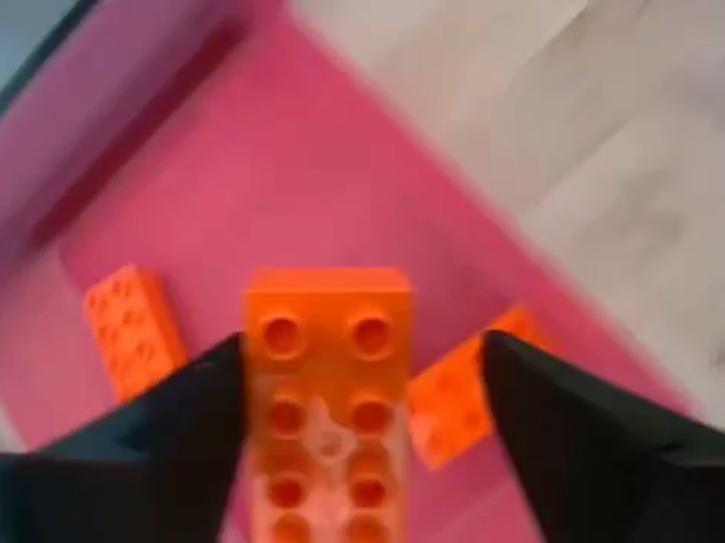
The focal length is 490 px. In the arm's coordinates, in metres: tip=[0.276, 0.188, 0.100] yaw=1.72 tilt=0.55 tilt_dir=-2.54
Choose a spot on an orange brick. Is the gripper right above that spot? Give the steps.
Orange brick: at (325, 395)
Going straight down, the gripper lands at: (370, 362)
Offset right in the image ≈ -0.006 m
Offset up in the image ≈ -0.006 m
Image right, in the arm's axes = (cos(yaw), sin(yaw)) = (cos(1.72), sin(1.72)) = (-0.149, 0.989)
Image up, in the arm's axes = (-sin(yaw), cos(yaw)) = (-0.989, -0.149)
Move = offset right · image right + offset up · image up = -0.006 · (-0.149, 0.989) + (-0.006) · (-0.989, -0.149) = (0.007, -0.005) m
New position = tip + move = (0.276, 0.188) + (0.007, -0.005) = (0.283, 0.183) m
Distance to move = √(0.007² + (-0.005)²) = 0.009 m
Lined up (within 0.02 m)? 0.009 < 0.02, so yes
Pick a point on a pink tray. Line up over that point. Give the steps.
Pink tray: at (290, 180)
Going straight down, the gripper lands at: (370, 362)
Offset right in the image ≈ -0.056 m
Offset up in the image ≈ 0.084 m
Image right, in the arm's axes = (cos(yaw), sin(yaw)) = (cos(1.72), sin(1.72)) = (-0.149, 0.989)
Image up, in the arm's axes = (-sin(yaw), cos(yaw)) = (-0.989, -0.149)
Move = offset right · image right + offset up · image up = -0.056 · (-0.149, 0.989) + 0.084 · (-0.989, -0.149) = (-0.075, -0.068) m
New position = tip + move = (0.276, 0.188) + (-0.075, -0.068) = (0.201, 0.120) m
Distance to move = √((-0.075)² + (-0.068)²) = 0.101 m
Lined up to begin with (within 0.02 m)? 0.101 ≥ 0.02, so no
